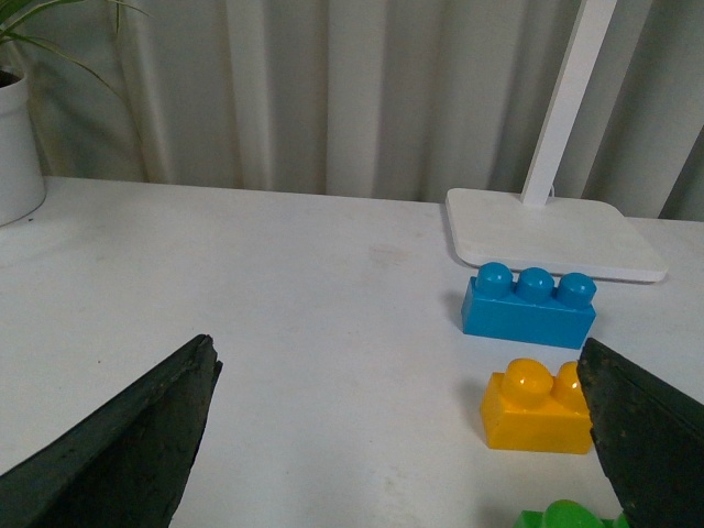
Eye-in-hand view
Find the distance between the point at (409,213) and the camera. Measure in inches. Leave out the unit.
21.9

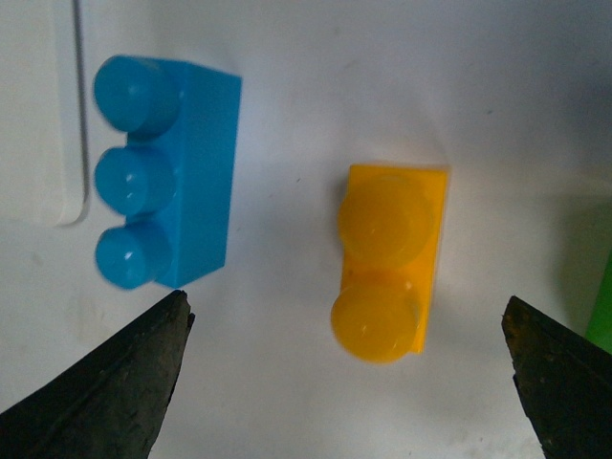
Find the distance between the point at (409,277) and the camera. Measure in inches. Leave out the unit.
4.9

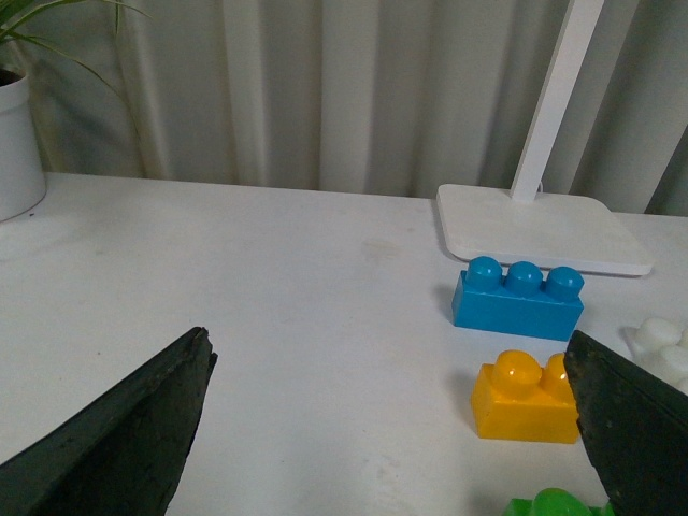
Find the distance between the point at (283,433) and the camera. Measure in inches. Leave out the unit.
10.7

